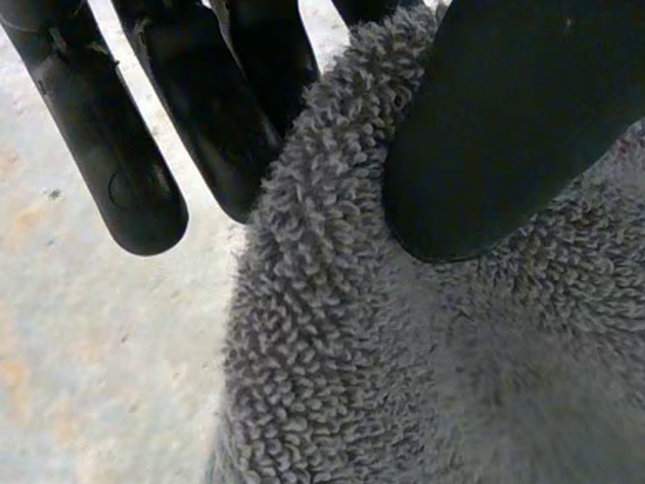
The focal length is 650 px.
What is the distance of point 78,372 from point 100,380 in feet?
0.066

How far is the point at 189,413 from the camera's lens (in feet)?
1.807

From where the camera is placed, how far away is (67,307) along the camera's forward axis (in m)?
0.581

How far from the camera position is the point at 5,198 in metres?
0.619

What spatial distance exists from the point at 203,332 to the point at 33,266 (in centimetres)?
16.8

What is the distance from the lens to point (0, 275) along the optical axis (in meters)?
0.590

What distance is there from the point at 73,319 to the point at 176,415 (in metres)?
0.127

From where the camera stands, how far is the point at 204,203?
62.6cm

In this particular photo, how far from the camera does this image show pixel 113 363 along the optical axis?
22.20 inches

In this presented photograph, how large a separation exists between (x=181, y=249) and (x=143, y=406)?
0.475ft

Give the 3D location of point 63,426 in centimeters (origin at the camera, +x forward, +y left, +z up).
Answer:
(54.2, 21.4, -15.3)

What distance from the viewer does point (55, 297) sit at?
0.584 metres

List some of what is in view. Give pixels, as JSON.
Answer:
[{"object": "towel", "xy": [498, 459]}]

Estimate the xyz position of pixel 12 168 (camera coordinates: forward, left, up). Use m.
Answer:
(0.631, 0.300, 0.072)

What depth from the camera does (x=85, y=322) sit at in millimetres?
576
